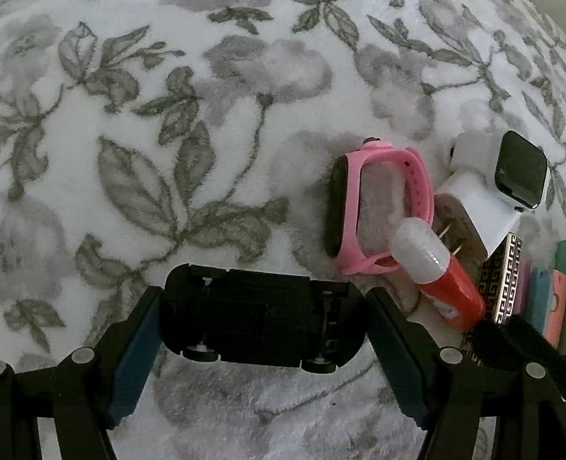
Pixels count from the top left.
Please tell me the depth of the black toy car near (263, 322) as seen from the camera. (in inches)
Around 4.1 inches.
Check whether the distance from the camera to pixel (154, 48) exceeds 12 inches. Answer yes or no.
No.
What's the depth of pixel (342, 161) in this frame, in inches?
Around 5.4 inches.
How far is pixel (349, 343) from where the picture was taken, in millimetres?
Around 111 millimetres.
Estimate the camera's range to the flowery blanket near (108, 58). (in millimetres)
Around 134 millimetres.
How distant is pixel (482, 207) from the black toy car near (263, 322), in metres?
Around 0.110 metres.
